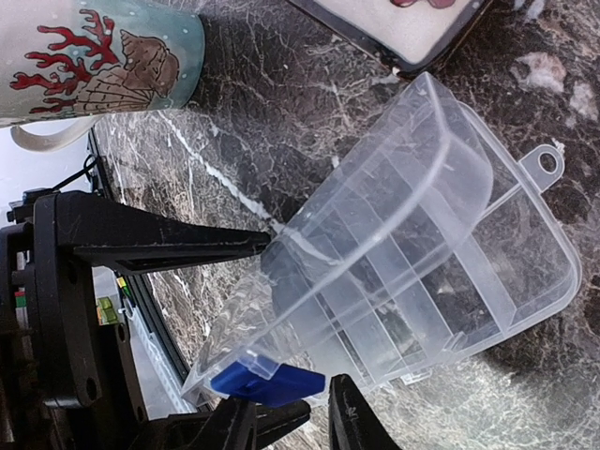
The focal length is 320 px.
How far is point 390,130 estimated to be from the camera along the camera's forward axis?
100mm

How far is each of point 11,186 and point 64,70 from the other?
0.540m

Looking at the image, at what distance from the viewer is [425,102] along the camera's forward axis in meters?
0.085

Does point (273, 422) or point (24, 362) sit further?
point (273, 422)

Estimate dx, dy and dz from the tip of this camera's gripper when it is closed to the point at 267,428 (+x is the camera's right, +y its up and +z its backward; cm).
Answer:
(-0.9, -2.3, -0.8)

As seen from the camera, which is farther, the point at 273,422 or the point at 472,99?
the point at 273,422

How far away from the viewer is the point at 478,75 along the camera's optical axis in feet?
0.259

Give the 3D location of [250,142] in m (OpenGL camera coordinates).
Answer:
(-0.021, 0.043, -0.162)

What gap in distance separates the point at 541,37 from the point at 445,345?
0.105m

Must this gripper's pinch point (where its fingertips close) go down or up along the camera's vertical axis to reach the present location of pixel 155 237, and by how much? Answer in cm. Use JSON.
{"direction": "up", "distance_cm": 4.8}

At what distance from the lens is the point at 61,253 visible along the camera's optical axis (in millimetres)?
85

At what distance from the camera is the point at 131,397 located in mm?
115

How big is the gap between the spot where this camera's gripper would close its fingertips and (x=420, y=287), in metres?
0.053

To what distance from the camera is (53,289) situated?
79mm

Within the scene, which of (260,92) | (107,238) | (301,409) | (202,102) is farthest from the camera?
(202,102)

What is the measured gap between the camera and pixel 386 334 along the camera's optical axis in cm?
10.9

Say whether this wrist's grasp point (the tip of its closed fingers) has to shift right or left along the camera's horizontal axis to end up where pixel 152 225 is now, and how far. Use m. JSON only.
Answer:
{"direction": "left", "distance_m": 0.047}

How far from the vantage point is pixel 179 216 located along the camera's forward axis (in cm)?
23.7

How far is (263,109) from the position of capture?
0.493 ft

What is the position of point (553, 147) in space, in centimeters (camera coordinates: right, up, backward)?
(7.4, 2.2, -6.7)

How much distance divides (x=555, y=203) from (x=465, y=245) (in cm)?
3.1

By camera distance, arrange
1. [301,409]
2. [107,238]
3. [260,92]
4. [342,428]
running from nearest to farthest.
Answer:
[342,428], [107,238], [301,409], [260,92]

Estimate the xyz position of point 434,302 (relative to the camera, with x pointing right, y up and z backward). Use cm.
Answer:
(4.8, -2.5, -9.8)

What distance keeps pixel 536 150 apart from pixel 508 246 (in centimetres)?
3.0

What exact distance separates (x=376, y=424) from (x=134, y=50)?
200 millimetres

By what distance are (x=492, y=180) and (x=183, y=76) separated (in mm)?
181

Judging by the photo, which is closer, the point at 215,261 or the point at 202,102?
the point at 215,261
